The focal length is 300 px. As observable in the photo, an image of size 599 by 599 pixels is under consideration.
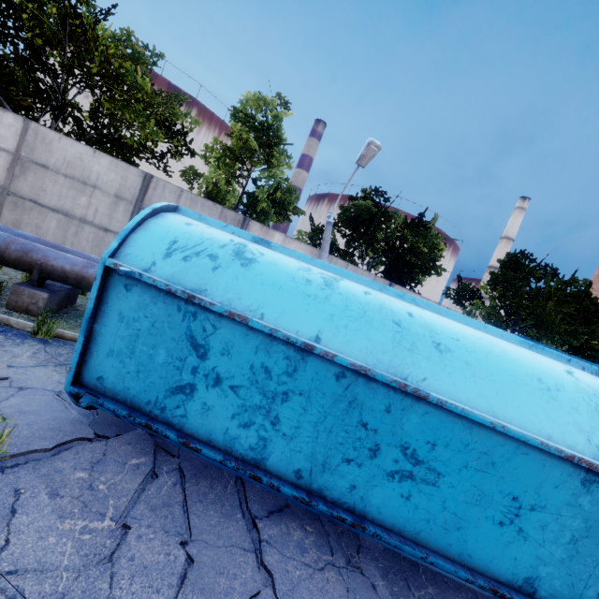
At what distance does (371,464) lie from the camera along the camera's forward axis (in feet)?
8.74

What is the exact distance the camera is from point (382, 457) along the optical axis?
2.64 m

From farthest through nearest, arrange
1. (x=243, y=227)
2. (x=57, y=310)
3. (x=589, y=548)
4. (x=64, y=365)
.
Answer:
1. (x=243, y=227)
2. (x=57, y=310)
3. (x=64, y=365)
4. (x=589, y=548)

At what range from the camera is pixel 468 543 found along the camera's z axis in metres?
2.60

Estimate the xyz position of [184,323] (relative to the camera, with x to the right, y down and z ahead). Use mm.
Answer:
(-1074, 224, 2807)

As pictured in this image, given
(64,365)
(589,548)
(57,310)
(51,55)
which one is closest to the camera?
(589,548)

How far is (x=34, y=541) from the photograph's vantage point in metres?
2.18

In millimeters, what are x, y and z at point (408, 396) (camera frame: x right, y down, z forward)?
(932, 828, 2561)

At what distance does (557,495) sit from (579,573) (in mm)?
697

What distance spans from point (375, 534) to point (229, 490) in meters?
1.60

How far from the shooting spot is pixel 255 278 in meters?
2.93

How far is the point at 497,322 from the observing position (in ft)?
62.8

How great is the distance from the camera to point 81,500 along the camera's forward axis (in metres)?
2.59

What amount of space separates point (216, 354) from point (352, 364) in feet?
4.08

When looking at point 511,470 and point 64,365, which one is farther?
point 64,365

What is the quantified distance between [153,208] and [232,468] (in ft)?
9.19

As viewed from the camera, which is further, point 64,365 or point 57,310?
point 57,310

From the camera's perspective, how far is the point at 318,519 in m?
3.45

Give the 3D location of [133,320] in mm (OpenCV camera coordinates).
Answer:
(-1600, 203, 2885)

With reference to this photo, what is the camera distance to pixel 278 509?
3.30m

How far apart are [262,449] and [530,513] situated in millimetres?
2324

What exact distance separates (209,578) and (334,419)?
5.10ft
